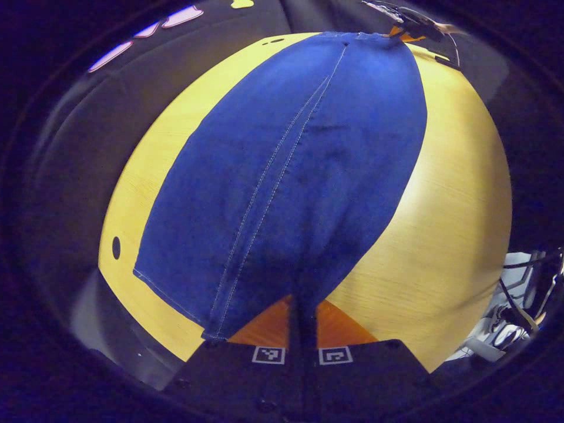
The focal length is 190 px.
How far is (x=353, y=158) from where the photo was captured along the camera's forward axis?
17.9 centimetres

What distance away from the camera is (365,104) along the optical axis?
187 millimetres

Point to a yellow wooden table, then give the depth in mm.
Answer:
[444,223], 133 mm

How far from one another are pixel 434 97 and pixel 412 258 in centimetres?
27.2

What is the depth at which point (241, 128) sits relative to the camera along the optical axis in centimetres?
23.2

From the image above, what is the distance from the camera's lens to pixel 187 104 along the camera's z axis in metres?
0.357

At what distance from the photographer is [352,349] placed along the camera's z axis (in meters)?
0.057

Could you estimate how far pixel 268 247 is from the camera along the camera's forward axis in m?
0.182

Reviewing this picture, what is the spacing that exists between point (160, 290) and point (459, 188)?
1.322ft

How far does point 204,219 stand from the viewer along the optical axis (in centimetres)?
21.4

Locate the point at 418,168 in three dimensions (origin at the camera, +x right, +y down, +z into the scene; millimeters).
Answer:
(142, -54, 156)

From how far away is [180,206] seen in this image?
0.229m

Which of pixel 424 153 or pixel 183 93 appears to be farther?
pixel 183 93

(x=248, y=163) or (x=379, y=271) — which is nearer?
(x=379, y=271)

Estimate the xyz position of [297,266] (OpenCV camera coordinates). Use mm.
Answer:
(14, 59, 169)

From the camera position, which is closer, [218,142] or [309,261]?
[309,261]

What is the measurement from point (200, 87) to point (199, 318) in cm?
57.8

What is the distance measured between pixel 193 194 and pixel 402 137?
0.879 ft
